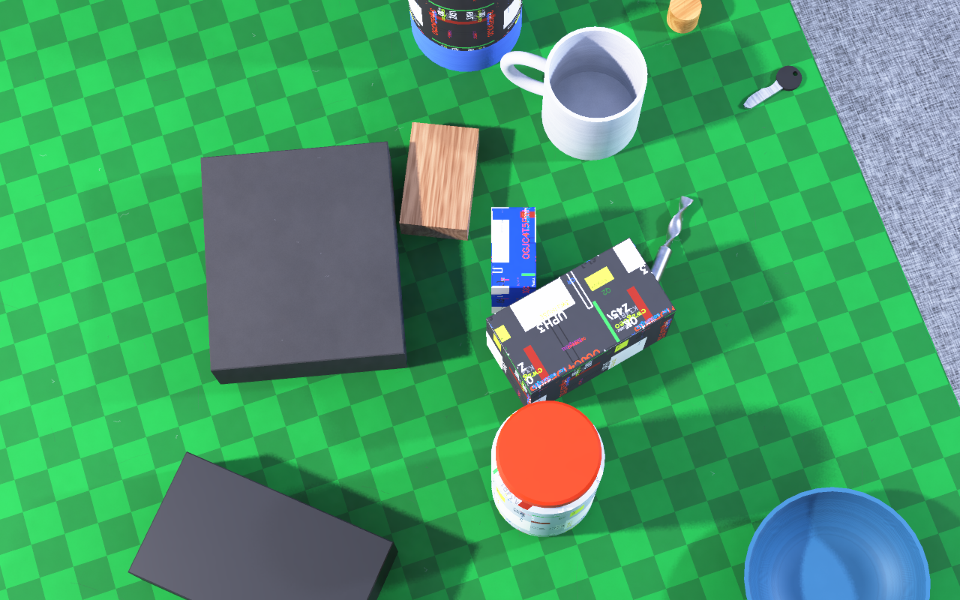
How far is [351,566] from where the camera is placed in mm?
1163

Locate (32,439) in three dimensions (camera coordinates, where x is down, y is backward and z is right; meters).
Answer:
(0.104, -1.247, -0.332)

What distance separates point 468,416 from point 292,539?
16.6 cm

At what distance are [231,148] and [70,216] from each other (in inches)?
5.25

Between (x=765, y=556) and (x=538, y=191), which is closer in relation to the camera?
(x=765, y=556)

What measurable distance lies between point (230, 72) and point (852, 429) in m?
0.55

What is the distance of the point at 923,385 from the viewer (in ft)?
4.11

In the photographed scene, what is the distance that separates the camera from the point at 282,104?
51.83 inches

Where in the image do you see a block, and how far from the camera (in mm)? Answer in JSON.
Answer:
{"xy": [439, 181], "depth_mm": 1270}

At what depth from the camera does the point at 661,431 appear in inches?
48.98

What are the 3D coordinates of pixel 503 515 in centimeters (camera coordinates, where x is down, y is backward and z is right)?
(15.6, -121.2, 1.7)

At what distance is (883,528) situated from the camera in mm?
1204

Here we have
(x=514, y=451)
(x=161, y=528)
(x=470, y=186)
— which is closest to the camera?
(x=514, y=451)

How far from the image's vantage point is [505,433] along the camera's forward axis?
3.621 feet

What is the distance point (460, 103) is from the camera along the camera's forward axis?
1.31 meters

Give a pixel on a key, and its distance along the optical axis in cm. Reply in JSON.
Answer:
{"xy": [781, 83], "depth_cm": 131.3}

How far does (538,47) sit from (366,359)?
0.29 meters

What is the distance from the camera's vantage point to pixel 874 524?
120.7cm
